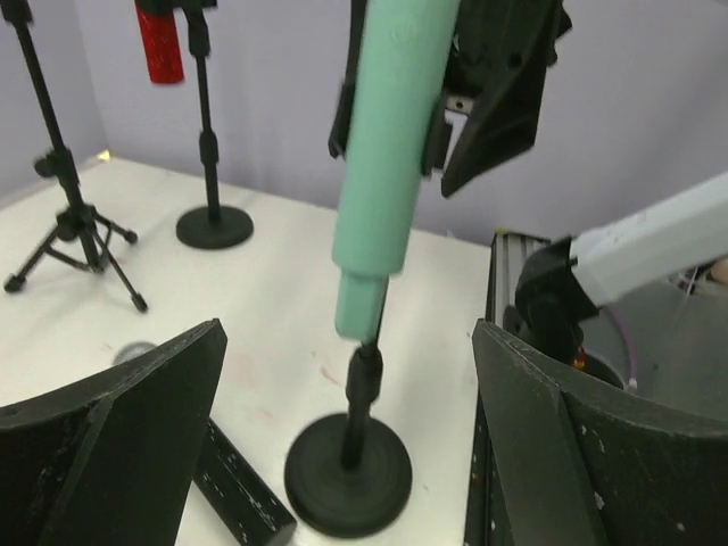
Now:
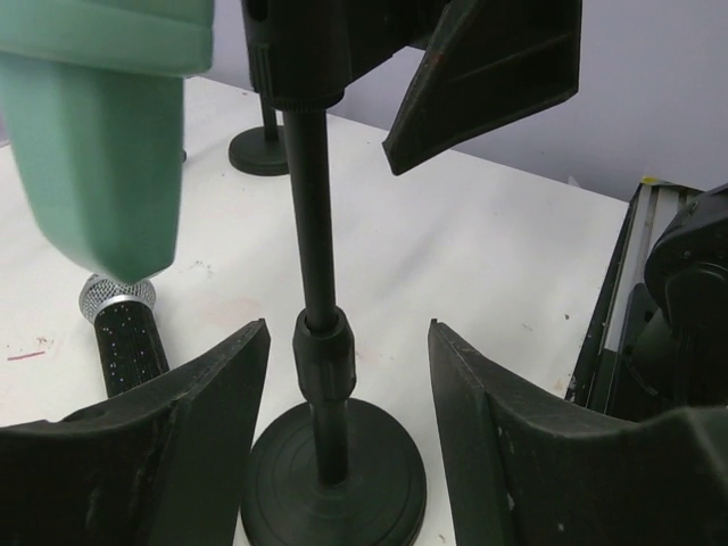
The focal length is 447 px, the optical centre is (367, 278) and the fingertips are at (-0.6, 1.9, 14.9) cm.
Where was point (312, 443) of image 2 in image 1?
[336, 441]
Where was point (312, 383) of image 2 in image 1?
[358, 395]
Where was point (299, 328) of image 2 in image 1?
[355, 358]
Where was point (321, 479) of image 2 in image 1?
[343, 465]
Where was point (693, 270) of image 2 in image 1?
[538, 300]
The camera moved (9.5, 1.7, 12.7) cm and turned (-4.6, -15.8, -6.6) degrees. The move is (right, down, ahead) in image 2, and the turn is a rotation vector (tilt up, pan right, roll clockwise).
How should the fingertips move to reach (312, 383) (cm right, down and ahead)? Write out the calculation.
In image 1: (358, 395)
Lens distortion: small
With the camera's turn undone = (358, 395) rotated by (4.6, 15.8, 6.6) degrees = (471, 365)
Disparity in x = 471 - 312 = 159 px
Pixels from centre = 471 - 367 = 104 px
Depth = (focal length · move right - pixels from centre · move ahead) / disparity = (447 · 9.5 - 104 · 12.7) / 159 = (4246.5 - 1320.8) / 159 = 2925.7 / 159 = 18.4 cm
Right of the camera = (x - centre x) · depth / focal length = (312 - 367) · 18.4 / 447 = -2.3 cm
Down from the camera = (y - centre y) · depth / focal length = (383 - 278) · 18.4 / 447 = 4.3 cm
Offset = (right, down, depth) - fingertips = (-2.3, 4.3, 18.4) - (-0.6, 1.9, 14.9) = (-1.7, 2.4, 3.5) cm
Is that point where the fingertips would close? no
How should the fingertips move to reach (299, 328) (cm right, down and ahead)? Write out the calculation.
In image 1: (355, 358)
Lens distortion: small
With the camera's turn undone = (355, 358) rotated by (4.6, 15.8, 6.6) degrees = (472, 328)
Disparity in x = 472 - 299 = 173 px
Pixels from centre = 472 - 367 = 105 px
Depth = (focal length · move right - pixels from centre · move ahead) / disparity = (447 · 9.5 - 105 · 12.7) / 173 = (4246.5 - 1333.5) / 173 = 2913 / 173 = 16.8 cm
Right of the camera = (x - centre x) · depth / focal length = (299 - 367) · 16.8 / 447 = -2.6 cm
Down from the camera = (y - centre y) · depth / focal length = (328 - 278) · 16.8 / 447 = 1.9 cm
Offset = (right, down, depth) - fingertips = (-2.6, 1.9, 16.8) - (-0.6, 1.9, 14.9) = (-2.0, 0.0, 1.9) cm
Is that point where the fingertips would close? maybe
